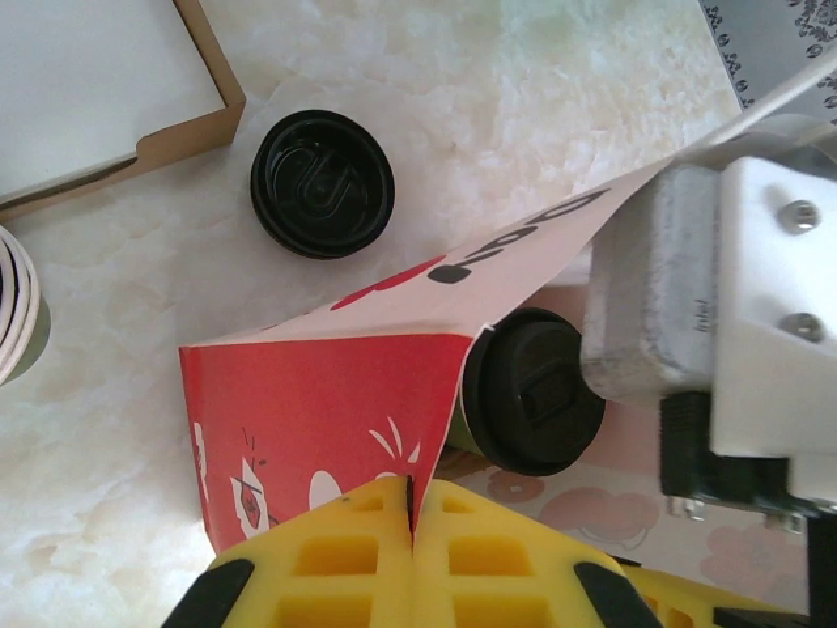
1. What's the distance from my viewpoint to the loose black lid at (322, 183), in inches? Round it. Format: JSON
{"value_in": 13}
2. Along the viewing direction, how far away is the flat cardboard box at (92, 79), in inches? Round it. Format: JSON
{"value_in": 11}
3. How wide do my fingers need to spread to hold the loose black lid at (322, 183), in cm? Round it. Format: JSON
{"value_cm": 9}
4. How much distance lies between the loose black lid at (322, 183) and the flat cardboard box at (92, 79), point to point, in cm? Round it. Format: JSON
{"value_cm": 13}
